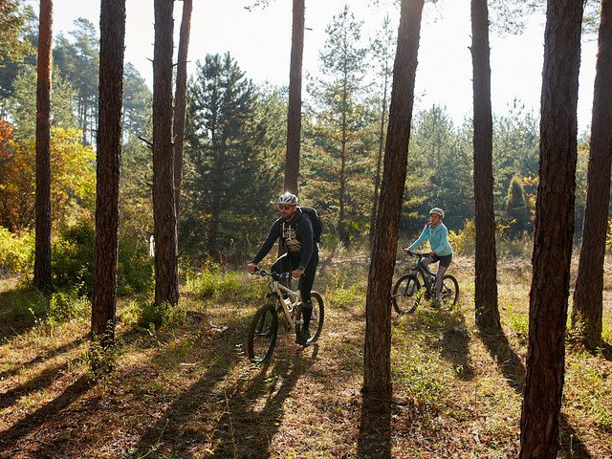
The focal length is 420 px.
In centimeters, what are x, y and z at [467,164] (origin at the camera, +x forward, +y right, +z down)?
(4002, 1523, -610)

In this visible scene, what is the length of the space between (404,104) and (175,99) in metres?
11.2

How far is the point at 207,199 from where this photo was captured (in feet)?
71.8

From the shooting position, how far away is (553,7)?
3253 mm

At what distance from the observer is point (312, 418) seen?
4.89 metres

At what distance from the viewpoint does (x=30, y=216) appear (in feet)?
66.3

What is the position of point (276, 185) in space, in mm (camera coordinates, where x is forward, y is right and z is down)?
(23292, -1598, -2389)

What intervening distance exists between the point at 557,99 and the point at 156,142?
7229 millimetres

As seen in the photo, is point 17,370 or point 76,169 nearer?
point 17,370

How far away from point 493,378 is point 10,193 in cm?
2150

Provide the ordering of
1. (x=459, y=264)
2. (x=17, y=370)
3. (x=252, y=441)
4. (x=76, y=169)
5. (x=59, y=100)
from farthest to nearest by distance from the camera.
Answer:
(x=59, y=100) > (x=76, y=169) > (x=459, y=264) > (x=17, y=370) > (x=252, y=441)

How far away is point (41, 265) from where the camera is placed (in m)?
10.9

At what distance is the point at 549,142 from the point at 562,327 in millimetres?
1410

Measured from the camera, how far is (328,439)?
4.38 metres

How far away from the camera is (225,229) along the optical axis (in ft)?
71.4

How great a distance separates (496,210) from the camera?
4097 cm

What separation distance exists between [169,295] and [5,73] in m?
51.1

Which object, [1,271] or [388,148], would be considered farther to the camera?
[1,271]

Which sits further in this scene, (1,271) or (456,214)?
(456,214)

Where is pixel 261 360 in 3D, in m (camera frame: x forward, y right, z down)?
(6.31, -0.66, 1.95)

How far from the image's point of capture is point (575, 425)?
4.62 metres

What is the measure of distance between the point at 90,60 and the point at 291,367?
220ft

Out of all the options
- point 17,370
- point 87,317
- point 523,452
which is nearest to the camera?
point 523,452
